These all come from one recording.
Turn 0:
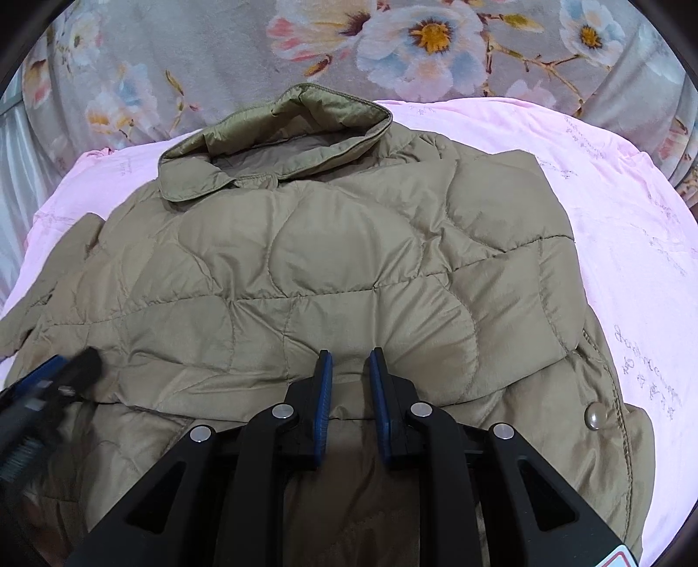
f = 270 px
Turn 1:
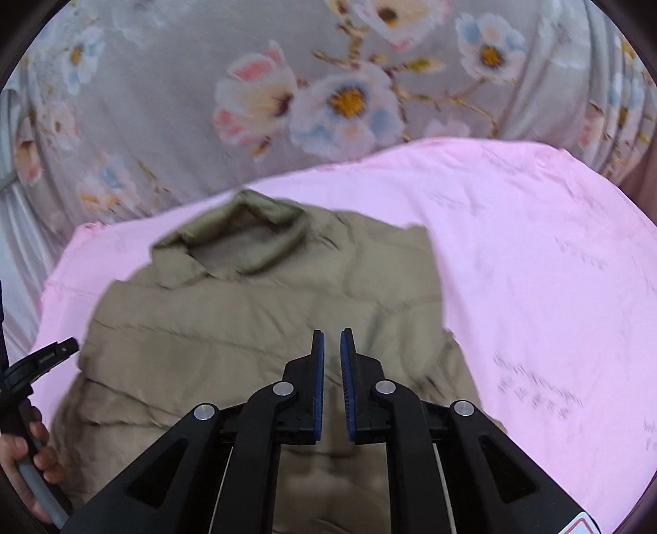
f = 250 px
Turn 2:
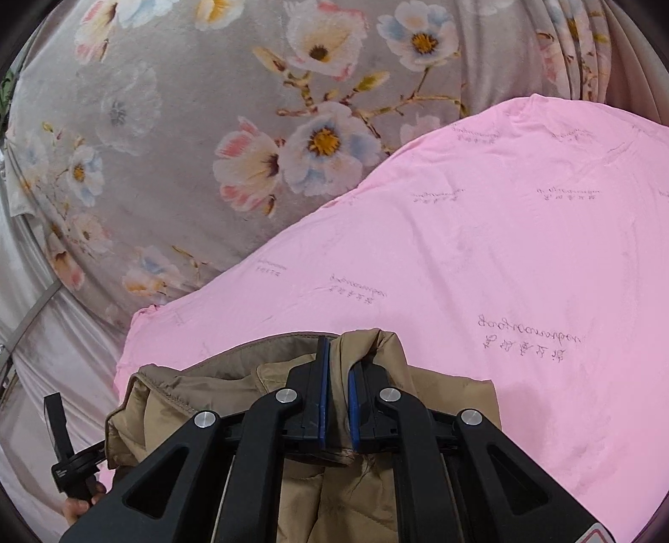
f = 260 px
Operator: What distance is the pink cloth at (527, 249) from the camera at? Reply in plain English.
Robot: Approximately 23.0 centimetres.
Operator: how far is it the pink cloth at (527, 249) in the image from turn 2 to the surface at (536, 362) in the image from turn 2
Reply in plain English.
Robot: Around 13.3 centimetres.
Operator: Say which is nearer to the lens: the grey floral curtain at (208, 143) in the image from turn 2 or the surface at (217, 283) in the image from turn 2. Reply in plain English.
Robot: The grey floral curtain at (208, 143) in the image from turn 2 is the nearer one.
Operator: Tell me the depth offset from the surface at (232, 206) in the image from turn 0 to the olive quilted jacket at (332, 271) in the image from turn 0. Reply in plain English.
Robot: That's about -2.7 centimetres.
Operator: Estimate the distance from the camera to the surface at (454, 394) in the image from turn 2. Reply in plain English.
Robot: That's 14.8 centimetres.
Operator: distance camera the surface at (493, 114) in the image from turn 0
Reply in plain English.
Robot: Close to 32.3 centimetres.
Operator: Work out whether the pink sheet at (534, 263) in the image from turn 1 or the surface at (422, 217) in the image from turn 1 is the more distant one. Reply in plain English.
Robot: Probably the surface at (422, 217) in the image from turn 1.
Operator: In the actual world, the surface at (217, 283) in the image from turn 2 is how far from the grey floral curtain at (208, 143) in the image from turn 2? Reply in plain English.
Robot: About 36.3 centimetres, straight-line.
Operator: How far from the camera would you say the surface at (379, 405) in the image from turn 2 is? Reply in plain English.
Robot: Maybe 7.2 centimetres.
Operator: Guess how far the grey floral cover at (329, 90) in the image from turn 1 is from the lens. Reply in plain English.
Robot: It's 36.4 centimetres away.
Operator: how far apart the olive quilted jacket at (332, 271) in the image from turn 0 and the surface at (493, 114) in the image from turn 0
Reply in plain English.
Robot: About 41.7 centimetres apart.
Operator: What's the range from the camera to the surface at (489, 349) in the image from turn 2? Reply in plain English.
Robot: About 18.9 centimetres from the camera.
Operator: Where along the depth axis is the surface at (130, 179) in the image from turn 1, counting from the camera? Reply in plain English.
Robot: The camera is 44.3 centimetres from the surface at (130, 179) in the image from turn 1.
